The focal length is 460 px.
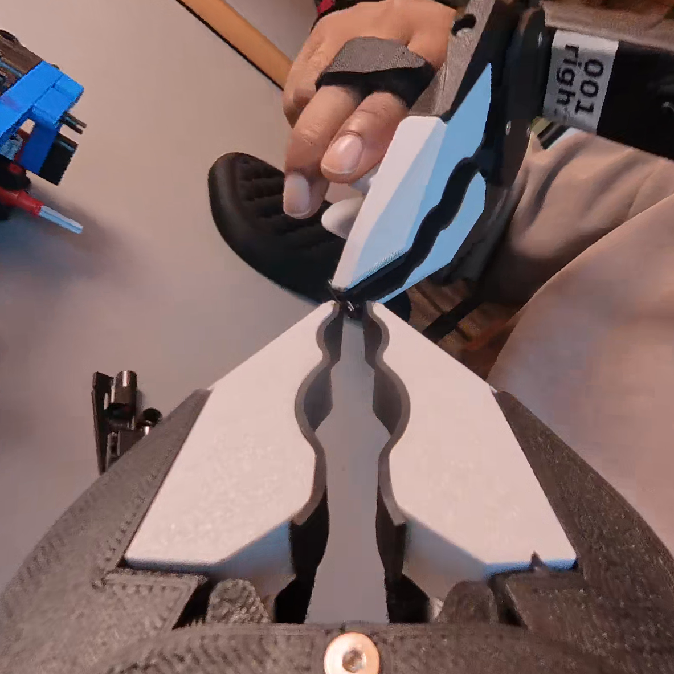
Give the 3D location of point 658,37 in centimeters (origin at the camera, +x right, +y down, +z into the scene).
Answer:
(12.5, -11.6, 17.6)

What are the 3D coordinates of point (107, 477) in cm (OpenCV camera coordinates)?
(-3.8, 2.3, 7.7)

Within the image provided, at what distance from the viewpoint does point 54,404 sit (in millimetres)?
160

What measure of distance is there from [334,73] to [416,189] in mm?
58

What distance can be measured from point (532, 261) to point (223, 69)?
374 mm

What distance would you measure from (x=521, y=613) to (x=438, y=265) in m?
0.14

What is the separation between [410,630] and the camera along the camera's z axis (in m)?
0.05

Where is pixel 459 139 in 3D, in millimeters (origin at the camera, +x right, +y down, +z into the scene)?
(44, -70, 164)

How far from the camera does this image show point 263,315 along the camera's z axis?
27.3 cm

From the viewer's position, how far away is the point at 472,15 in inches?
6.28

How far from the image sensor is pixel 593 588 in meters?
0.06

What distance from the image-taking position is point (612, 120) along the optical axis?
0.20 meters

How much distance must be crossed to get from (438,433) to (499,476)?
1.3cm

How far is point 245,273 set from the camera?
0.29 meters

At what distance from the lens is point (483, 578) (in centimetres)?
6.2

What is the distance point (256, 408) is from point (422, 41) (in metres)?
0.17

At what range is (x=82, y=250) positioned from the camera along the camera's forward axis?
21.2cm

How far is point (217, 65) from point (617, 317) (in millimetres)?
455
